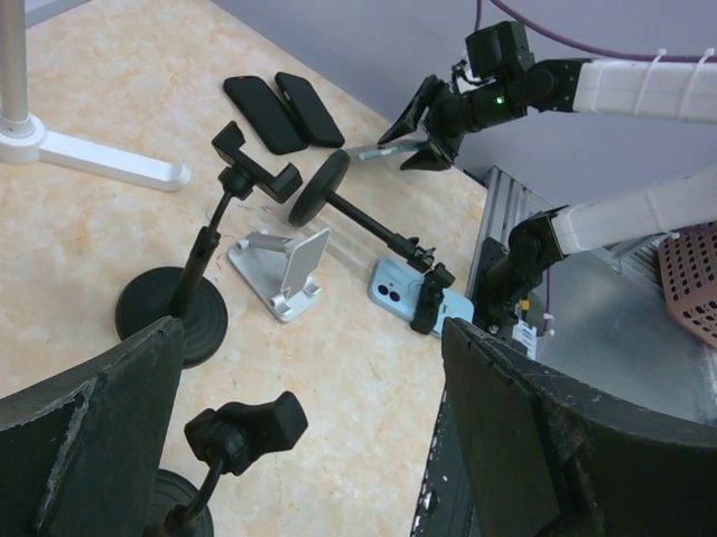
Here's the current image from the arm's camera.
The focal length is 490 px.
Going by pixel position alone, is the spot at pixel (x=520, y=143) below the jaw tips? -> no
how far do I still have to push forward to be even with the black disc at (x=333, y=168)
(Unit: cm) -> 37.5 cm
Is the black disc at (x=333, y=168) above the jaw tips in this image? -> yes
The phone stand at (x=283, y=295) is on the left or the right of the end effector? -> left
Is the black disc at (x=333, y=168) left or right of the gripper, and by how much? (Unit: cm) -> right: 2.6 cm
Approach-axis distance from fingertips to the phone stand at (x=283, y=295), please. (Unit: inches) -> 9.8 in
